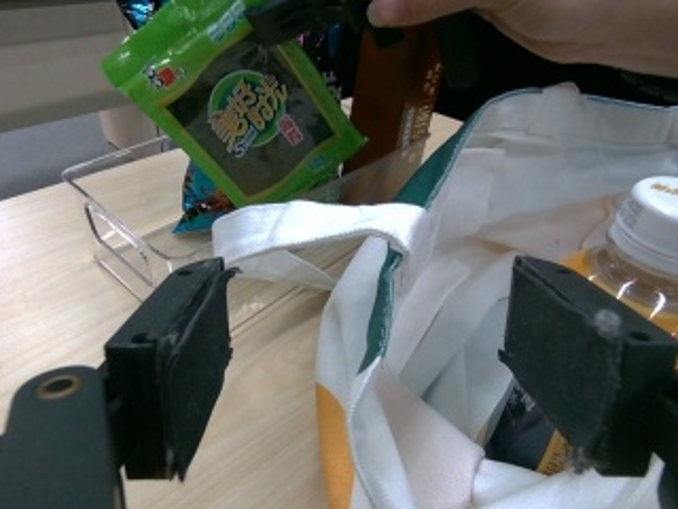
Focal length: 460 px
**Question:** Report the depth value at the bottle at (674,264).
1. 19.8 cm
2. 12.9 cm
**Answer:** 2

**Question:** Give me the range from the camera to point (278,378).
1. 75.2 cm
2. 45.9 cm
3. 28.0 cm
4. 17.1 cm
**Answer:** 3

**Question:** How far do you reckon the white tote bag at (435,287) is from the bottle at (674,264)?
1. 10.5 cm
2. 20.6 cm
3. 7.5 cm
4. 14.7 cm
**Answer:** 2

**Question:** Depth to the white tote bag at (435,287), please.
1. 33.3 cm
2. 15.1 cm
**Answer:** 1

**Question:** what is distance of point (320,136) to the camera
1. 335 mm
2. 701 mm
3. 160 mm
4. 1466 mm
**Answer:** 1

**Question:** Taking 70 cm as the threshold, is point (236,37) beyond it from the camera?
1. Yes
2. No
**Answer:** 2

